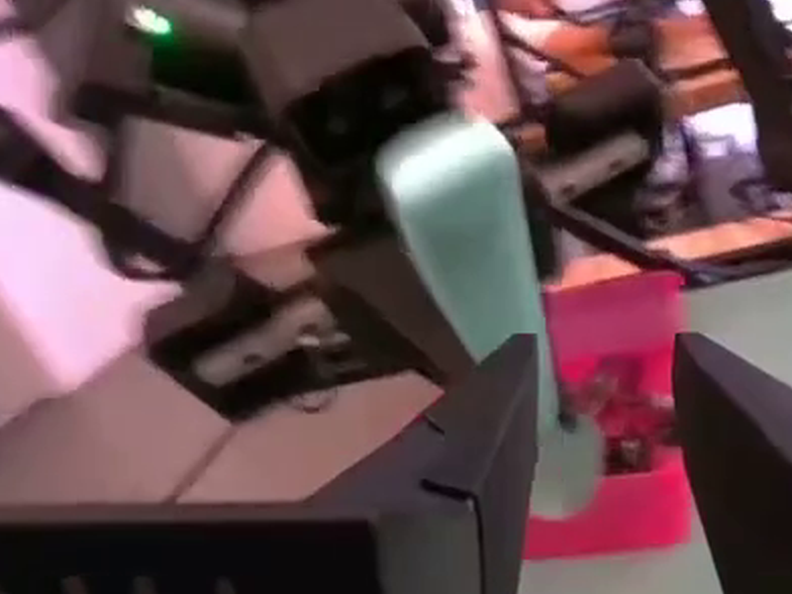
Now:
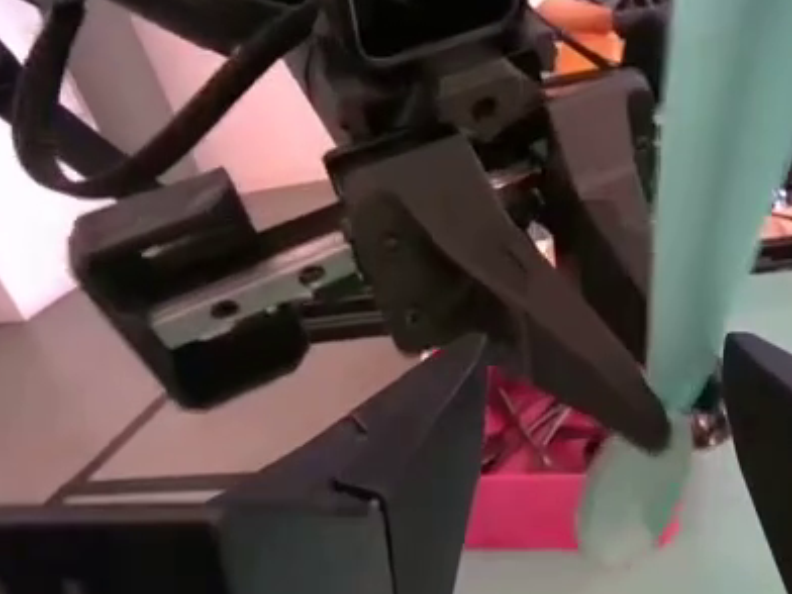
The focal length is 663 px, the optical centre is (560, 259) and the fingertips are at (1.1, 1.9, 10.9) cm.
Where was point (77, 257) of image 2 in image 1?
[151, 340]
